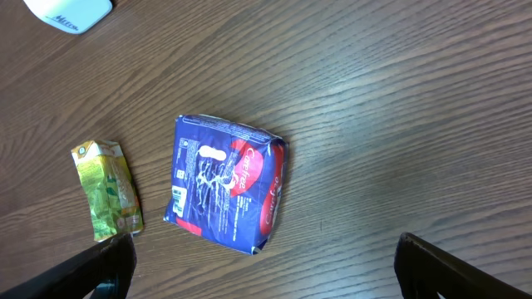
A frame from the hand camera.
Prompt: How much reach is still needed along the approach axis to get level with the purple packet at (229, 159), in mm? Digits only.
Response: 169

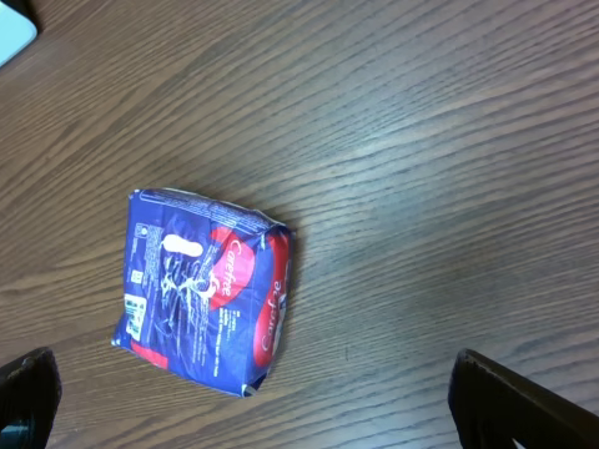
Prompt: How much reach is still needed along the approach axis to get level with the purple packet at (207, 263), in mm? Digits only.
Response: 165

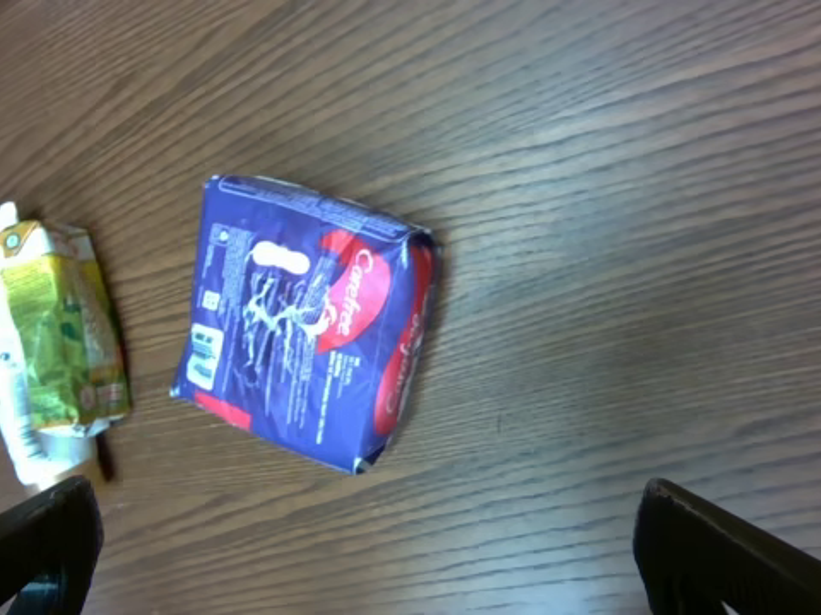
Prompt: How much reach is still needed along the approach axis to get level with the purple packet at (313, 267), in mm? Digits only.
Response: 174

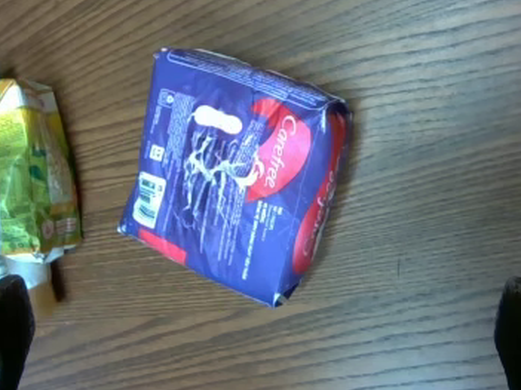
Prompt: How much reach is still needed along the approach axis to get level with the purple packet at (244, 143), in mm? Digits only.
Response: 170

